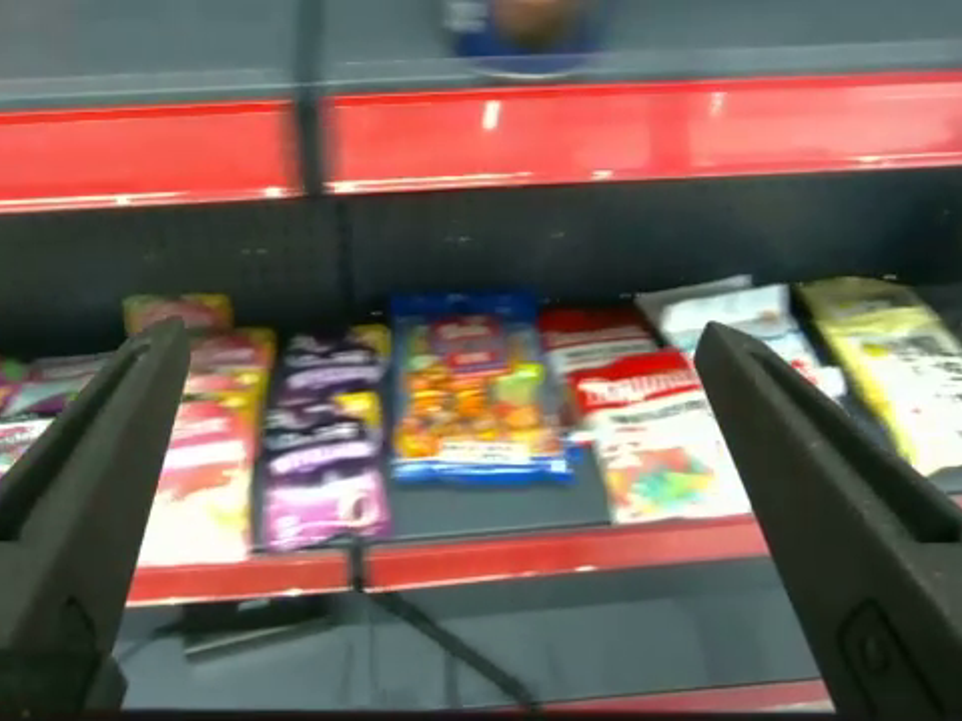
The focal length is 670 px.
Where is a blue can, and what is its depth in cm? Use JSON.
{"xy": [526, 39], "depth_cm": 27.5}
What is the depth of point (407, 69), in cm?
28.3
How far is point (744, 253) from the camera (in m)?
0.761
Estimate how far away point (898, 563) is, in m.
0.077
